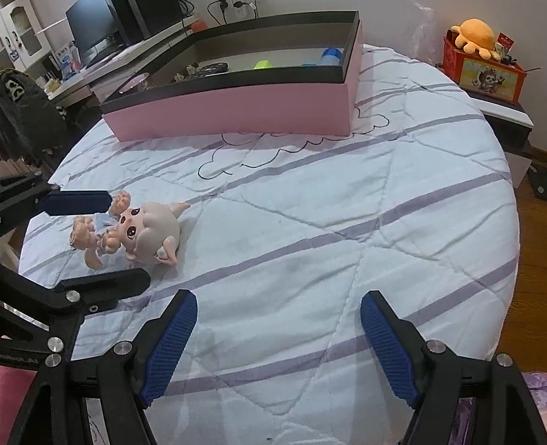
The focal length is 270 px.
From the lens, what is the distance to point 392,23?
78.0 cm

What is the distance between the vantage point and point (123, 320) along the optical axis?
139 millimetres

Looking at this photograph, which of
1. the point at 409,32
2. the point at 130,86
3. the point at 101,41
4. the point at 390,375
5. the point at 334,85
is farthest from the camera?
the point at 101,41

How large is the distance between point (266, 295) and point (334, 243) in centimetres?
4.5

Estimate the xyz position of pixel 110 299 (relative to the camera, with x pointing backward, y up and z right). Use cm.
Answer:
(-11.1, -3.8, -8.2)

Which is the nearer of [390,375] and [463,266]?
[390,375]

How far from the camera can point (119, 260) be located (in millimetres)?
168

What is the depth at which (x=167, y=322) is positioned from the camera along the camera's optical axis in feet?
0.285

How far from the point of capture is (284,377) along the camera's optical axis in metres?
0.104

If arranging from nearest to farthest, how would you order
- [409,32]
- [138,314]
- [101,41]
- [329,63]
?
[138,314]
[329,63]
[409,32]
[101,41]

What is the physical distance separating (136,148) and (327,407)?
29.1cm

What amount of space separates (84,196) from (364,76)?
288 millimetres

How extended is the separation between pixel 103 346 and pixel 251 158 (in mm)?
172

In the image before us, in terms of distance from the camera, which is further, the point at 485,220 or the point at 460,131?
the point at 460,131

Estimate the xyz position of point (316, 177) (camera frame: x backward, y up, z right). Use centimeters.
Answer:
(-17.3, 3.0, 2.9)

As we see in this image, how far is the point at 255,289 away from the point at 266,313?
1.5 centimetres

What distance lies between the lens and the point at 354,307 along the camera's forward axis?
0.385 feet

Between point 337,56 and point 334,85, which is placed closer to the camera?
point 334,85

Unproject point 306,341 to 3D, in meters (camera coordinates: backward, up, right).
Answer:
(-0.112, -0.054, 0.015)

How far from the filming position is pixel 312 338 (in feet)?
0.370

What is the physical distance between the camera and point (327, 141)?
0.635ft

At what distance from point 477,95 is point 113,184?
3.694 feet

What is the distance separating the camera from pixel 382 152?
17.4 centimetres
